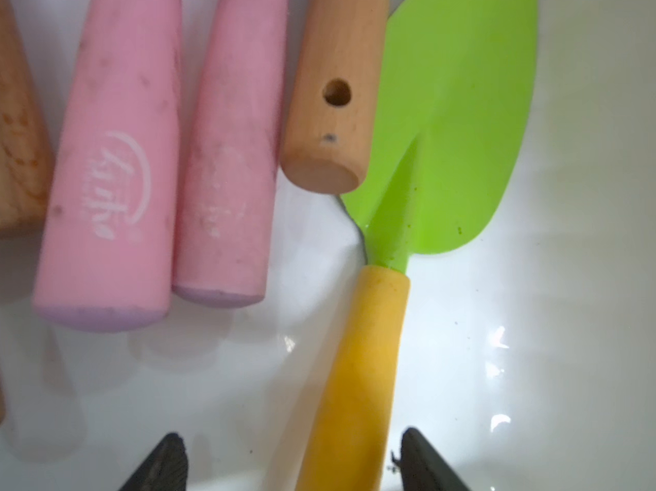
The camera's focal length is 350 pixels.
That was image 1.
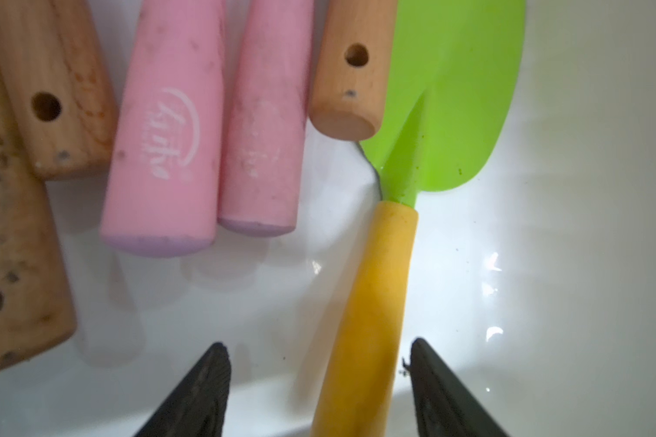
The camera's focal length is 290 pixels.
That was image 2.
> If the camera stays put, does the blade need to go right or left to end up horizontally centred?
left
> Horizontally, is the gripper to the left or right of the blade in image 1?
left
